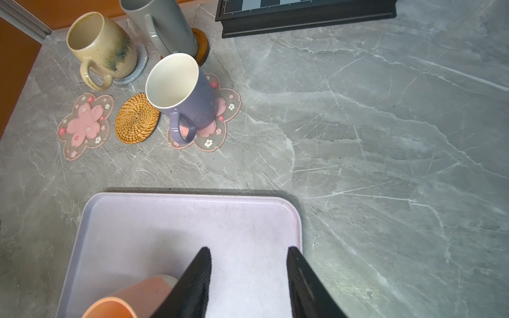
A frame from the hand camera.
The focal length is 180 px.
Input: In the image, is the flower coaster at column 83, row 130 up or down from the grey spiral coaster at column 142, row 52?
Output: down
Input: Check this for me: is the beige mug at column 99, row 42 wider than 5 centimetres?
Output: Yes.
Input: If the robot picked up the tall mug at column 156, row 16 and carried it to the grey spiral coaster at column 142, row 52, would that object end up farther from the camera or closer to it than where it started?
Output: farther
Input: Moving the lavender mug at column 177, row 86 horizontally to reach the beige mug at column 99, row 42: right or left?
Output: left
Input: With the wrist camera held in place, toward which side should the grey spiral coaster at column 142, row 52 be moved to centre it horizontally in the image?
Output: right
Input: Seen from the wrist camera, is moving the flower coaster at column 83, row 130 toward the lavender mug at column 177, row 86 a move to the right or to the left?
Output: right
